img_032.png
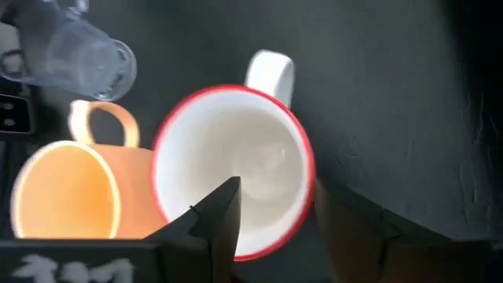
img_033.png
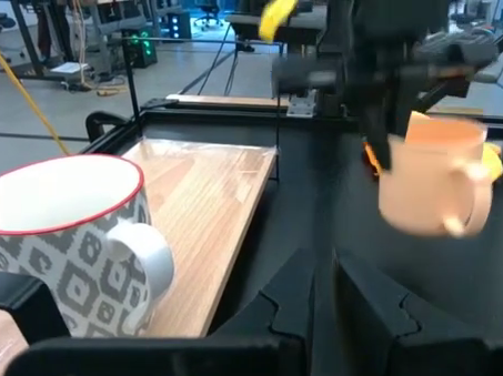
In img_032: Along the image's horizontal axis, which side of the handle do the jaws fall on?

right

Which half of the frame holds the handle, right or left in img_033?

left

